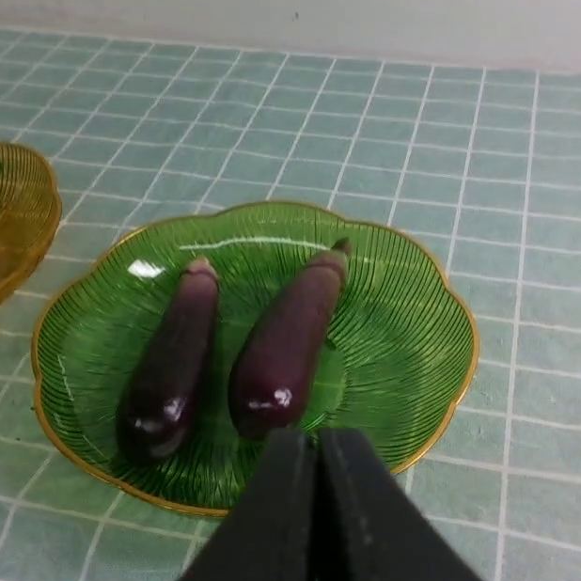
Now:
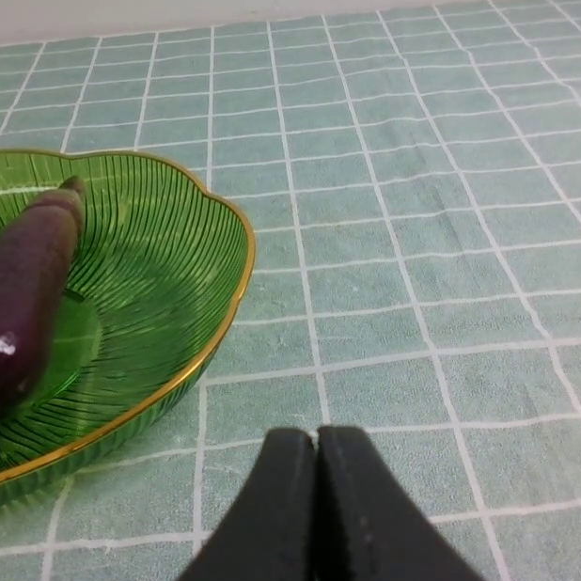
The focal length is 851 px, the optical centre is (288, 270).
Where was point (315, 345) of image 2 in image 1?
[507, 445]
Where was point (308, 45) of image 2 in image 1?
[570, 111]
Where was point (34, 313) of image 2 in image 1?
[303, 371]
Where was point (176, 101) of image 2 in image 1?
[437, 153]
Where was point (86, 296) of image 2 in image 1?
[337, 346]
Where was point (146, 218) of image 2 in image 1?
[395, 285]
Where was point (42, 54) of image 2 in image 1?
[331, 73]
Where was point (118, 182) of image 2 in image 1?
[378, 249]
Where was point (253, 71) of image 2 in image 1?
[512, 133]
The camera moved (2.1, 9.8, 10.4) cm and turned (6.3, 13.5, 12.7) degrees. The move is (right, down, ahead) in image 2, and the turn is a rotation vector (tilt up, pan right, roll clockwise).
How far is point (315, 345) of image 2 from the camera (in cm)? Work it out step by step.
In image 1: (507, 445)
Lens distortion: small
Corrected for the turn = (507, 445) rotated by (-6.3, -13.5, -12.7) degrees = (349, 506)
Shift in y = 506 - 345 = 161 px
Pixels from centre = 506 - 270 = 236 px
Depth = (focal length · move down - pixels from centre · move ahead) / shift = (851 · 9.8 - 236 · 10.4) / 161 = (8339.8 - 2454.4) / 161 = 5885.4 / 161 = 36.6 cm
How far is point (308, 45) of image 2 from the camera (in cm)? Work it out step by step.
In image 1: (570, 111)
Lens distortion: small
Corrected for the turn = (570, 111) rotated by (-6.3, -13.5, -12.7) degrees = (330, 178)
Shift in y = 178 - 45 = 133 px
Pixels from centre = 178 - 270 = -92 px
Depth = (focal length · move down - pixels from centre · move ahead) / shift = (851 · 9.8 - (-92) · 10.4) / 133 = (8339.8 - (-956.8)) / 133 = 9296.6 / 133 = 69.9 cm
